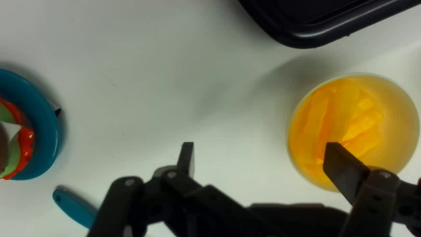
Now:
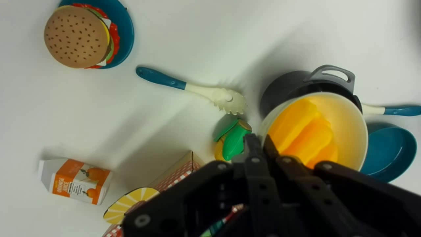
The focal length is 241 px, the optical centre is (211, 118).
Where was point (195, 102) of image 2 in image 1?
out of view
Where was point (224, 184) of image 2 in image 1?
on the gripper
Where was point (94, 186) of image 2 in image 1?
out of view
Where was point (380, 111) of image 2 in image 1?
out of view
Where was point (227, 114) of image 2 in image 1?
out of view
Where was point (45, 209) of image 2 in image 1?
out of view
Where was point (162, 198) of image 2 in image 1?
on the gripper
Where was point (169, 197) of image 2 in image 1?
on the gripper
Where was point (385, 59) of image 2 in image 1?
out of view
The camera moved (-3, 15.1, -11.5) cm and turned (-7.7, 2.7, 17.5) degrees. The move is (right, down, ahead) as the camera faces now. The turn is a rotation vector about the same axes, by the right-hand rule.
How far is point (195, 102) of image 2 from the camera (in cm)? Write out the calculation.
Match in image 1: out of view, so can't triangulate
Depth by eye ≈ 37.4 cm
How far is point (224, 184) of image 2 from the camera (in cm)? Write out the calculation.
Match in image 1: it moves with the camera, so can't triangulate
Depth by eye ≈ 11.7 cm
